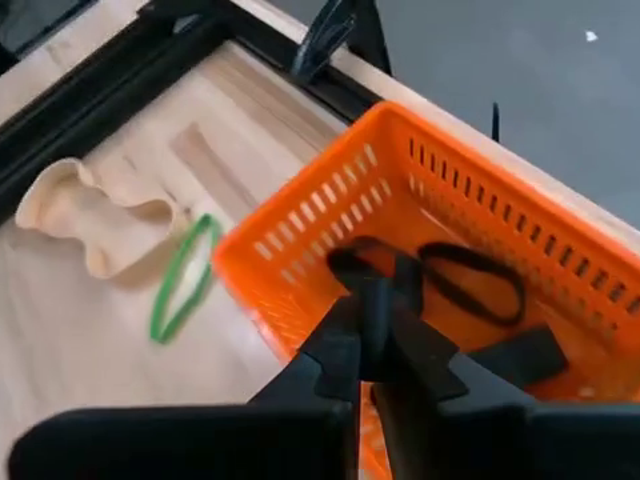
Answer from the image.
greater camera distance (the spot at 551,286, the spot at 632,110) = spot at 632,110
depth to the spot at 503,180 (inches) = 6.6
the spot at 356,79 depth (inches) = 11.2
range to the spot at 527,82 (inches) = 50.0
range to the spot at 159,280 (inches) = 10.6
